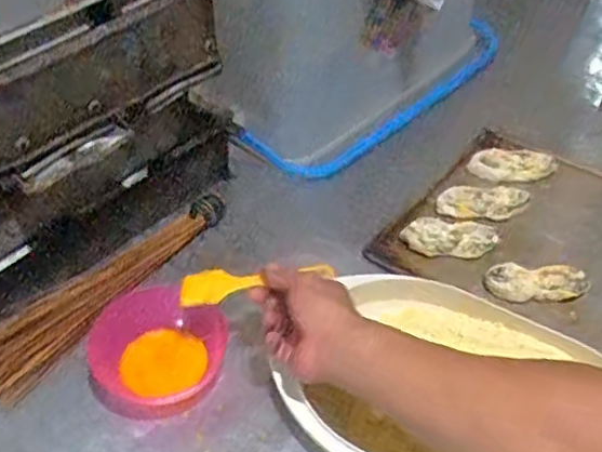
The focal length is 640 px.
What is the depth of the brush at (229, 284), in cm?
62.7
